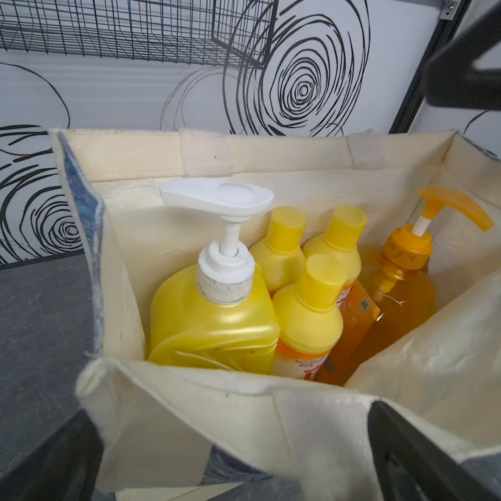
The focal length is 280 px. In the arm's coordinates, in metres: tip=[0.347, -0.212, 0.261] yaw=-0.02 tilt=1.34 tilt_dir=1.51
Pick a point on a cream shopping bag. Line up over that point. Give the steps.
Cream shopping bag: at (478, 376)
Where the gripper would land: below the image
Error right in the image ≈ 0.136 m
Error up in the image ≈ 0.035 m
Image right, in the arm's axes = (cos(yaw), sin(yaw)) = (cos(-0.02), sin(-0.02)) = (1.000, -0.020)
Image up, in the arm's axes = (-sin(yaw), cos(yaw)) = (0.020, 1.000)
Move = error right × image right + error up × image up = 0.136 × (1.000, -0.020) + 0.035 × (0.020, 1.000) = (0.137, 0.032) m
Goal = tip + move = (0.347, -0.212) + (0.137, 0.032) = (0.484, -0.180) m
Length of the move = √(0.137² + 0.032²) = 0.141 m
Lined up already (within 0.02 m)? 0.141 ≥ 0.02, so no
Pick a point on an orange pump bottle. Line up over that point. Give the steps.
Orange pump bottle: at (394, 279)
Where the gripper would land: below the image
Error right in the image ≈ 0.160 m
Error up in the image ≈ 0.143 m
Image right, in the arm's axes = (cos(yaw), sin(yaw)) = (cos(-0.02), sin(-0.02)) = (1.000, -0.020)
Image up, in the arm's axes = (-sin(yaw), cos(yaw)) = (0.020, 1.000)
Move = error right × image right + error up × image up = 0.160 × (1.000, -0.020) + 0.143 × (0.020, 1.000) = (0.163, 0.140) m
Goal = tip + move = (0.347, -0.212) + (0.163, 0.140) = (0.510, -0.072) m
Length of the move = √(0.163² + 0.140²) = 0.215 m
Lined up already (within 0.02 m)? 0.215 ≥ 0.02, so no
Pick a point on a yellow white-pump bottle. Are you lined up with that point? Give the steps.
Yellow white-pump bottle: at (213, 317)
Where the gripper would land: below the image
Error right in the image ≈ -0.007 m
Error up in the image ≈ 0.065 m
Image right, in the arm's axes = (cos(yaw), sin(yaw)) = (cos(-0.02), sin(-0.02)) = (1.000, -0.020)
Image up, in the arm's axes = (-sin(yaw), cos(yaw)) = (0.020, 1.000)
Move = error right × image right + error up × image up = -0.007 × (1.000, -0.020) + 0.065 × (0.020, 1.000) = (-0.006, 0.065) m
Goal = tip + move = (0.347, -0.212) + (-0.006, 0.065) = (0.341, -0.147) m
Length of the move = √((-0.006)² + 0.065²) = 0.065 m
Lined up (within 0.02 m)? 0.065 ≥ 0.02, so no
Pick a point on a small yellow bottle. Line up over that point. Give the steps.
Small yellow bottle: at (277, 254)
Where the gripper would land: below the image
Error right in the image ≈ 0.041 m
Error up in the image ≈ 0.131 m
Image right, in the arm's axes = (cos(yaw), sin(yaw)) = (cos(-0.02), sin(-0.02)) = (1.000, -0.020)
Image up, in the arm's axes = (-sin(yaw), cos(yaw)) = (0.020, 1.000)
Move = error right × image right + error up × image up = 0.041 × (1.000, -0.020) + 0.131 × (0.020, 1.000) = (0.044, 0.130) m
Goal = tip + move = (0.347, -0.212) + (0.044, 0.130) = (0.391, -0.082) m
Length of the move = √(0.044² + 0.130²) = 0.137 m
Lined up already (within 0.02 m)? 0.137 ≥ 0.02, so no
